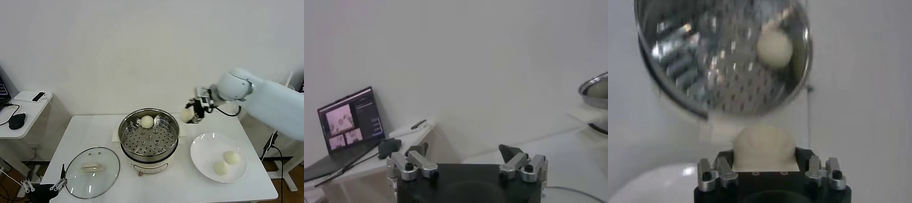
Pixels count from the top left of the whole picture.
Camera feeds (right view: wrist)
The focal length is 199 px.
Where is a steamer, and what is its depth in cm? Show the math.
Pixel: (721, 50)
Edge pixels: (642, 56), (812, 56)
Size in the image = 812 - 642 = 170 px
Real size ≈ 28.7 cm
Depth = focal length × real size / size in the image = 199 × 28.7 / 170 = 33.6 cm
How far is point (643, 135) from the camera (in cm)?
41.9
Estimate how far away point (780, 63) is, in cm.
38.9
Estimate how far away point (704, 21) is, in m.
0.37
